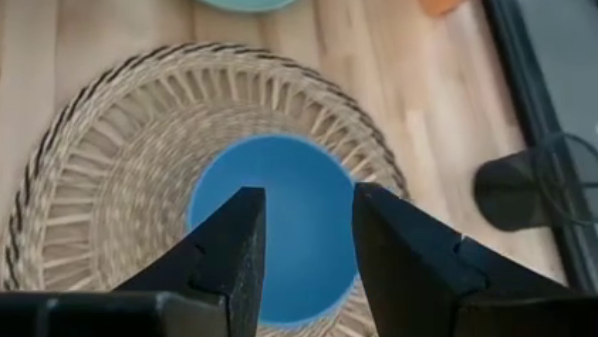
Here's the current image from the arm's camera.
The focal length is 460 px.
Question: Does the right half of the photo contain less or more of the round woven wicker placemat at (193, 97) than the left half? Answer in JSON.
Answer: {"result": "less"}

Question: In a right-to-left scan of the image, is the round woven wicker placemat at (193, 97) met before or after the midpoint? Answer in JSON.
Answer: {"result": "after"}

